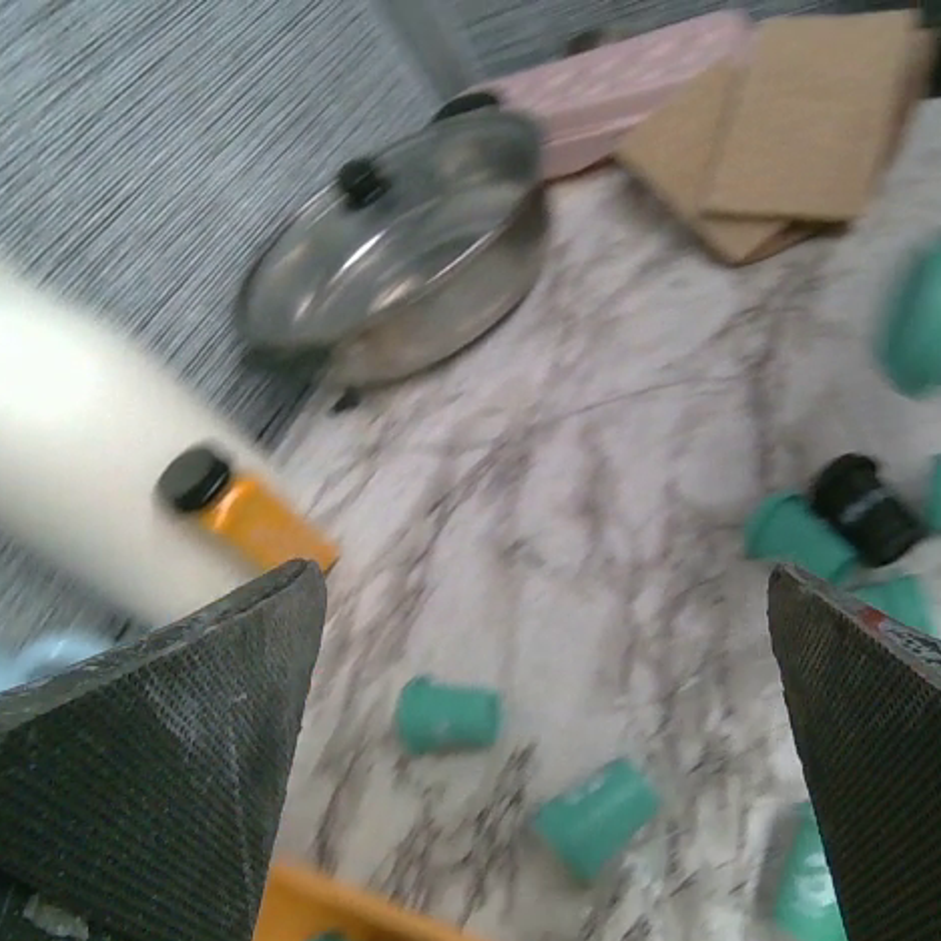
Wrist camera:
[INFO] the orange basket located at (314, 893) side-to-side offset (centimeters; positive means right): -7.8
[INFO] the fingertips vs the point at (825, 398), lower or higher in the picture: lower
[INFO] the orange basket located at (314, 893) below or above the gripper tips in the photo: below
